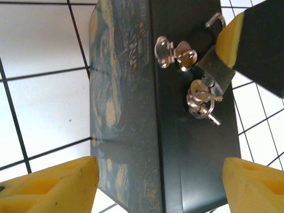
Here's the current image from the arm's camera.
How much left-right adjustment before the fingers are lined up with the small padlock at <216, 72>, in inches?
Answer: Right 1.7in
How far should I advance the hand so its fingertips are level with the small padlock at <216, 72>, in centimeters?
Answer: 7.4cm
